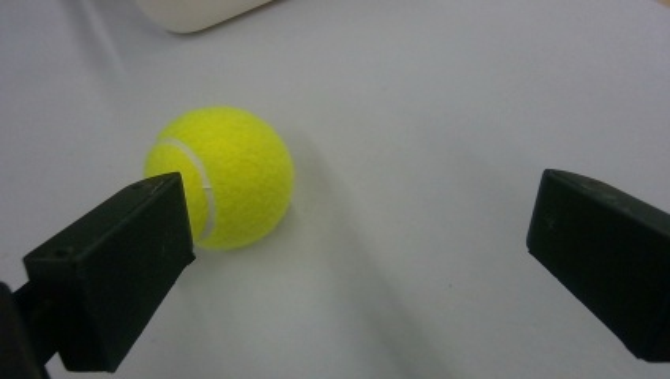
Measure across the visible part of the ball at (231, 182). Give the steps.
Actual size ≈ 6.3 cm
Edges: (183, 115), (268, 233)
Apparent size = √((268 - 183)² + (233 - 115)²) = 145 px
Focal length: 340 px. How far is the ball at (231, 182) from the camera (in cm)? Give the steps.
Depth = focal length × actual size / apparent size = 340 × 6.3 / 145 = 14.8 cm
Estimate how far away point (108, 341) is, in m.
0.060
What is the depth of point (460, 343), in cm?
15.5
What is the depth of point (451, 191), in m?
0.195
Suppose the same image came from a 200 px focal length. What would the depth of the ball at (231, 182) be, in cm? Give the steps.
Depth = focal length × actual size / apparent size = 200 × 6.3 / 145 = 8.7 cm
